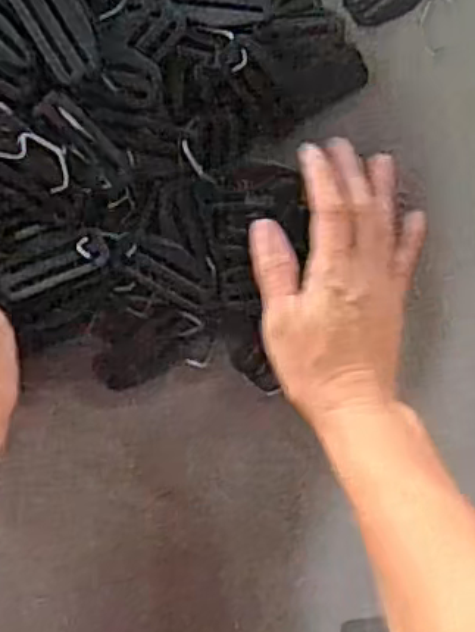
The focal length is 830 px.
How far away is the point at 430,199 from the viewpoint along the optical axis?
485 mm

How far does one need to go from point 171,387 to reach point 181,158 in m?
0.129

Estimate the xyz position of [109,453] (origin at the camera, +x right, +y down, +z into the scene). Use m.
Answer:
(-0.073, 0.078, 0.477)

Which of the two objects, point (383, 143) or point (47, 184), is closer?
point (47, 184)

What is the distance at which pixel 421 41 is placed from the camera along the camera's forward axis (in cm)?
47.4

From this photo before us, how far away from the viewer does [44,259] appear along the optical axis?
44.4 cm

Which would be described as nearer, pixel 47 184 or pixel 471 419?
pixel 47 184

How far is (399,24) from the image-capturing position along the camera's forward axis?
1.548ft

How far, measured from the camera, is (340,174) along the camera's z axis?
45.4cm

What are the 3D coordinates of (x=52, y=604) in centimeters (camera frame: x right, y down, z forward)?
(-10.5, 16.4, 47.9)

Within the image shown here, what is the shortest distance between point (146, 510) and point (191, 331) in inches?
4.27

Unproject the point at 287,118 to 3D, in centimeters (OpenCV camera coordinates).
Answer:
(2.8, -11.0, 45.8)

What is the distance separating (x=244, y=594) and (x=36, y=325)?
0.657ft

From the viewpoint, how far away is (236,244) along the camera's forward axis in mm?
464

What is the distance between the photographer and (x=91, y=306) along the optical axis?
1.505ft

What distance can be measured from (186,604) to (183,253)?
0.208m

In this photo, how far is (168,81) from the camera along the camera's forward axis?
1.443ft

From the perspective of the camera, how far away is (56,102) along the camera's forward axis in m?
0.426

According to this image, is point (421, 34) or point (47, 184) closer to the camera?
point (47, 184)

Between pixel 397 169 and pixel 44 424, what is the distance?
247 mm

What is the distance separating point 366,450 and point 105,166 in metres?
0.201
